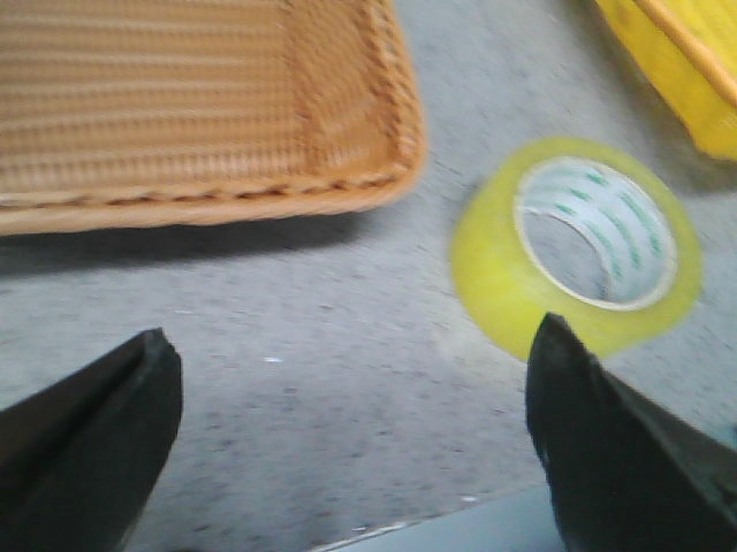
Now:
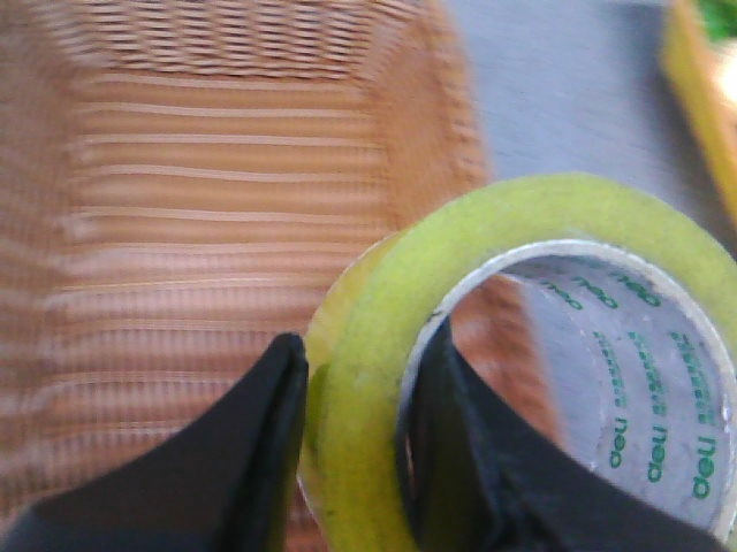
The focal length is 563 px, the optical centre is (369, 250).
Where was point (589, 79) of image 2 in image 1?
out of view
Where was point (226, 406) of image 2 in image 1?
on the gripper
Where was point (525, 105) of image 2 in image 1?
out of view
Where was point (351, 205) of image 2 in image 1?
out of view
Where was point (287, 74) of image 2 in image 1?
out of view
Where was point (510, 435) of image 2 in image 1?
on the gripper
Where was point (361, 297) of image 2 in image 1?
moved
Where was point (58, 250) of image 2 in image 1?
out of view
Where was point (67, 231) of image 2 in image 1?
out of view
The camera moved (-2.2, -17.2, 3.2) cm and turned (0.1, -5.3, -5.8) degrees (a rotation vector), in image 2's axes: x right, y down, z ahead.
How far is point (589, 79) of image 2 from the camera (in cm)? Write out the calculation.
In image 1: out of view, so can't triangulate
Estimated depth ~ 42.2 cm
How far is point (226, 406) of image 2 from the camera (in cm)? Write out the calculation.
In image 1: it moves with the camera, so can't triangulate
Estimated depth ~ 8.6 cm
